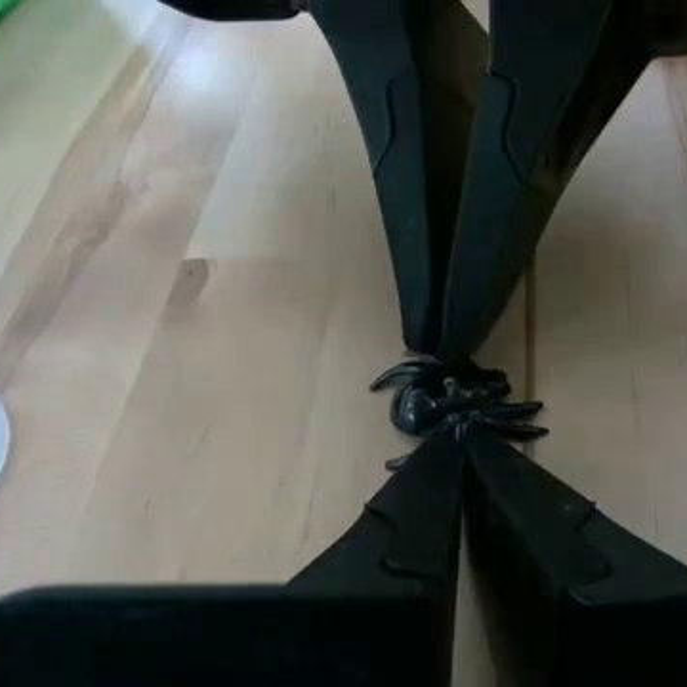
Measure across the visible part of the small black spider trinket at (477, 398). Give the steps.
Physical size ~ 2.7 cm
Edges: (395, 394), (536, 402)
Apparent size = sqrt((536 - 395)**2 + (402 - 394)**2) = 141 px
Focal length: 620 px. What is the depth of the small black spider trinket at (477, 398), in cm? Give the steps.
Distance from the camera = focal length * physical size / apparent size = 620 * 2.7 / 141 = 11.9 cm
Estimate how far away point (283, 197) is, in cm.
16.2
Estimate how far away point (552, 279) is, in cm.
13.0
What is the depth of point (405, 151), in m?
0.11
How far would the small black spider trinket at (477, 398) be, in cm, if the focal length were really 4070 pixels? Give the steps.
Distance from the camera = focal length * physical size / apparent size = 4070 * 2.7 / 141 = 77.9 cm
